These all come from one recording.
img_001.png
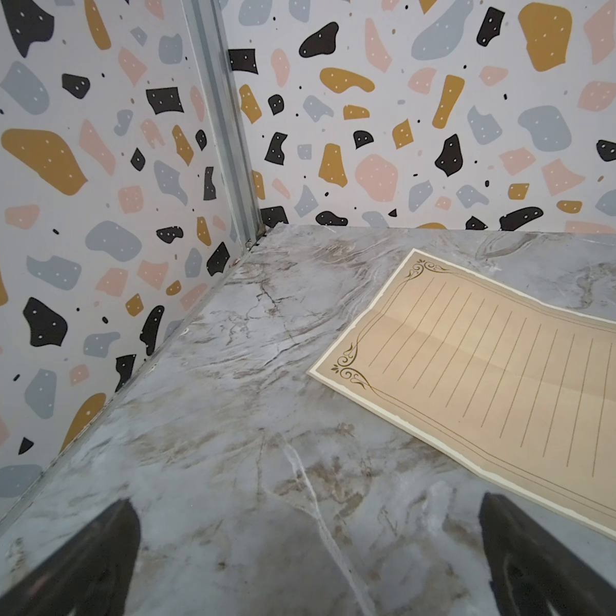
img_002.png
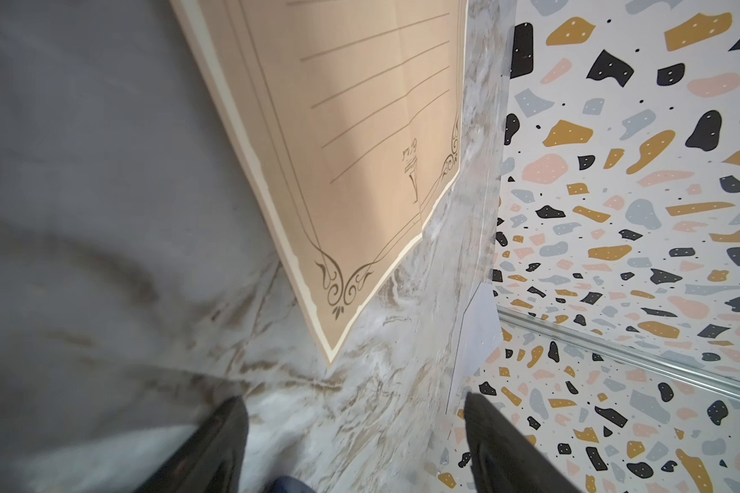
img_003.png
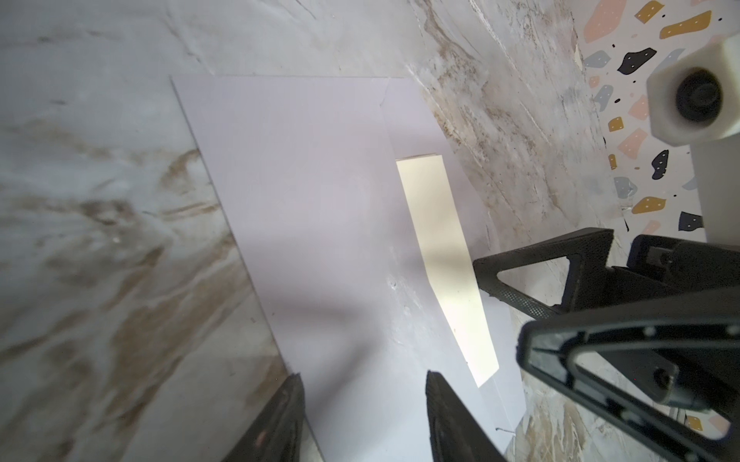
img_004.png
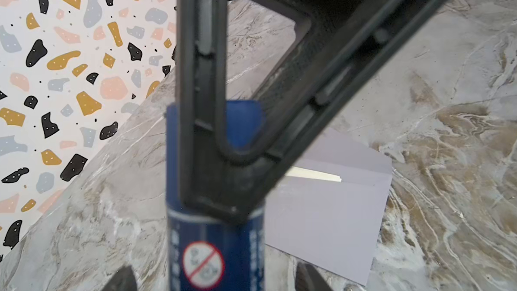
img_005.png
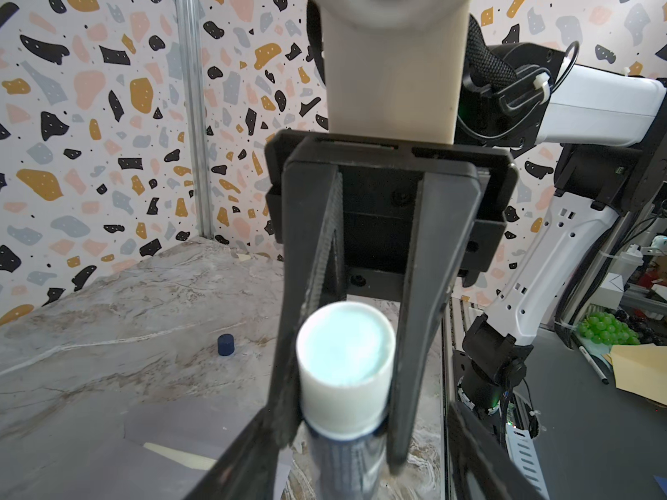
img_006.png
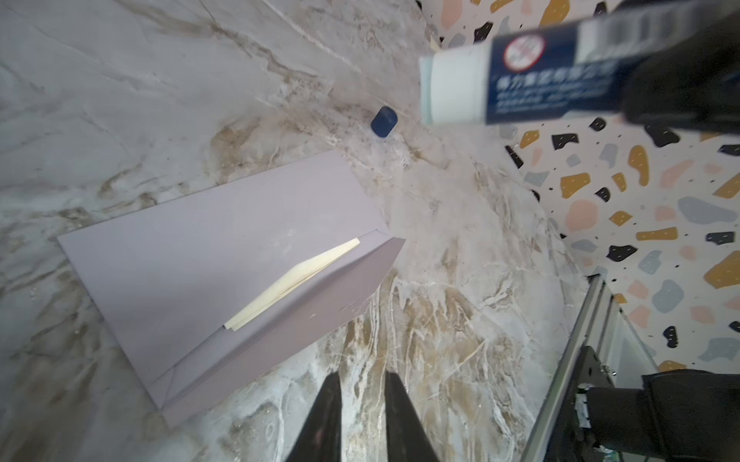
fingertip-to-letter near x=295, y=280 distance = 12.9 centimeters
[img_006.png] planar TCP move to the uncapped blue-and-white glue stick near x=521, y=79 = 4.7 centimeters to the right / 9.4 centimeters up
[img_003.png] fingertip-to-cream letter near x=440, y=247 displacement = 4.7 centimeters to the right / 1.6 centimeters up / 7.5 centimeters forward
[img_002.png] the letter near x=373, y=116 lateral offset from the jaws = 0.9 centimeters to the right
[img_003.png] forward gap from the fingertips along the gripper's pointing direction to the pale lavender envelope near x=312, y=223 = 4.2 centimeters
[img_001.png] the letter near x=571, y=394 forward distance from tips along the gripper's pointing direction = 13.1 centimeters
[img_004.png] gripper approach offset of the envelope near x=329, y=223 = 16.3 centimeters
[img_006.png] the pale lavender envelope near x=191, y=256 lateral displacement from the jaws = 11.7 centimeters to the left
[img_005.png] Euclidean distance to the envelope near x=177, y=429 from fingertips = 39.0 centimeters
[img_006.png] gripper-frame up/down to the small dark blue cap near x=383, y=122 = 7.0 centimeters up
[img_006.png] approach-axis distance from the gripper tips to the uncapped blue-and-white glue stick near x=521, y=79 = 2.7 centimeters
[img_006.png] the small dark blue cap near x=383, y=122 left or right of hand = Right
